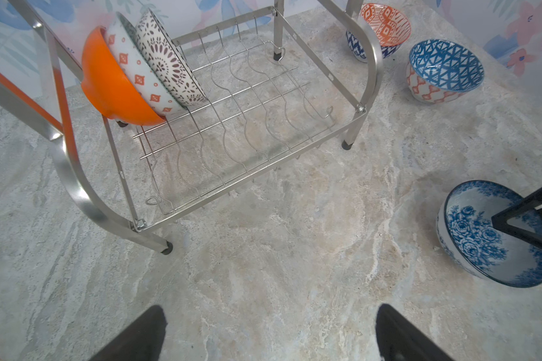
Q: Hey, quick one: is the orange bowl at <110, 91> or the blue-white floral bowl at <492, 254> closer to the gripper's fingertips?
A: The orange bowl.
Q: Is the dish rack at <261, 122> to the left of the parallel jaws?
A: Yes.
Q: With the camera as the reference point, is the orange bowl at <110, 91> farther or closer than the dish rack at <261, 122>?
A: Closer.
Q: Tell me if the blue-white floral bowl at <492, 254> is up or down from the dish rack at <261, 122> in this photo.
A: Down.
